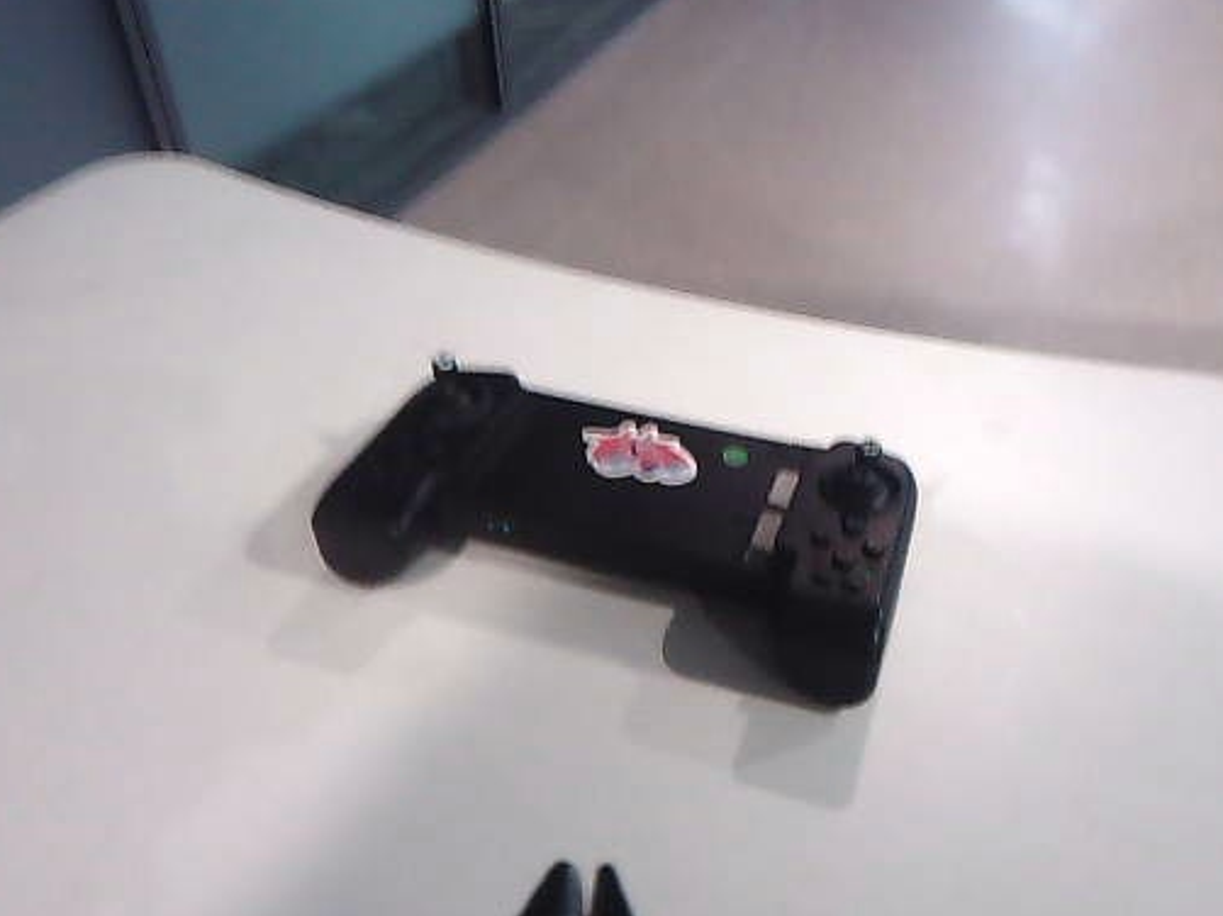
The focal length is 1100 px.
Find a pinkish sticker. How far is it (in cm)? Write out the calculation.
Pixel: (624, 451)
Opposite edges: (586, 445), (692, 458)
Apparent span = sqrt((692 - 586)^2 + (458 - 445)^2) = 107 px
Physical span ≈ 4.4 cm
Depth = focal length * physical span / apparent span = 1100 * 4.4 / 107 = 45.2 cm
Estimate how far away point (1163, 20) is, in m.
3.189
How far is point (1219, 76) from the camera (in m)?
2.856
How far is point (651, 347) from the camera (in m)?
0.560
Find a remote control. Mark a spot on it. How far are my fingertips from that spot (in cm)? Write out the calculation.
Where the fingertips would meet: at (580, 881), depth ≈ 9.6 cm
Remote control: at (797, 532), depth ≈ 39.7 cm
Ahead = object depth - fingertip depth = 39.7 - 9.6 = 30.1 cm
Right of the fingertips ≈ 5.0 cm
Down from the fingertips ≈ -0.8 cm
Total distance = sqrt(ahead^2 + right^2 + down^2) = sqrt(30.1^2 + 5.0^2 + (-0.8)^2) = 30.5 cm
